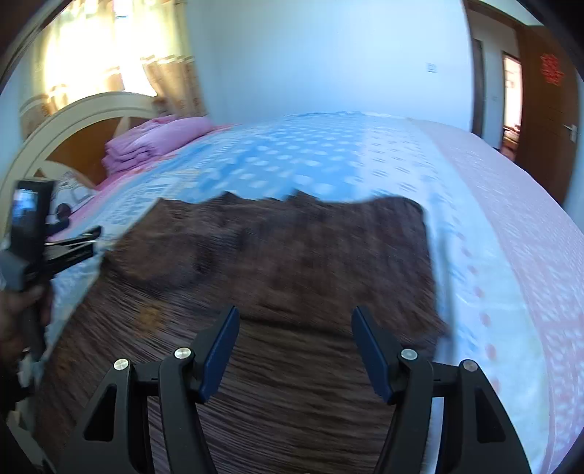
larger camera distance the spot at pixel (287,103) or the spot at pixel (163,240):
spot at pixel (287,103)
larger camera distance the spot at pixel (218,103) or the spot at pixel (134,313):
spot at pixel (218,103)
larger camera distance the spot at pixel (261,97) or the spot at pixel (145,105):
spot at pixel (261,97)
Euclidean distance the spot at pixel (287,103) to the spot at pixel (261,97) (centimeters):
29.2
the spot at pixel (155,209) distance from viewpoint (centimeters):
37.0
